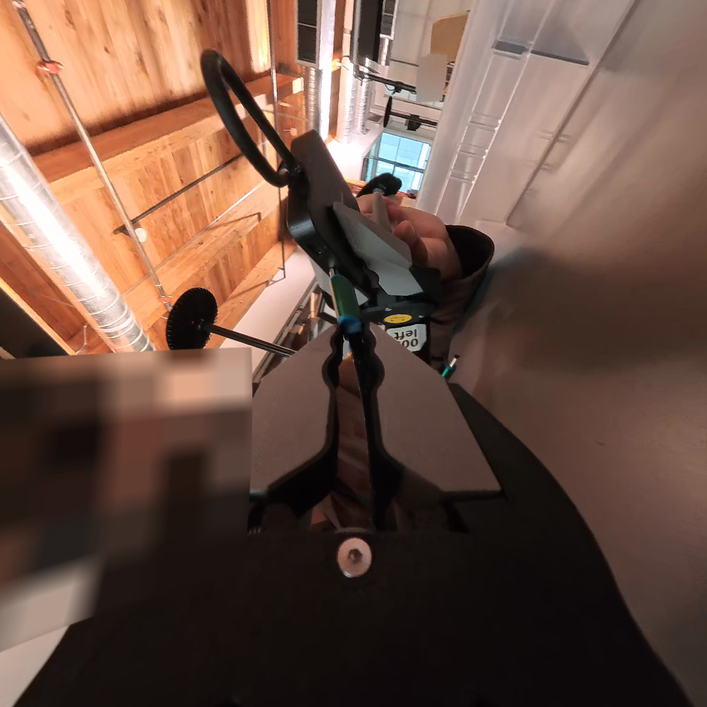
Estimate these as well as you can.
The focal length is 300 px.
closer to camera (pixel x=282, y=46 vs pixel x=640, y=398) - Pixel x=640, y=398
pixel x=136, y=187 range from camera - 274 cm
pixel x=120, y=106/pixel x=91, y=318 farther from lens - Pixel x=120, y=106
pixel x=527, y=208 depth value - 27 cm
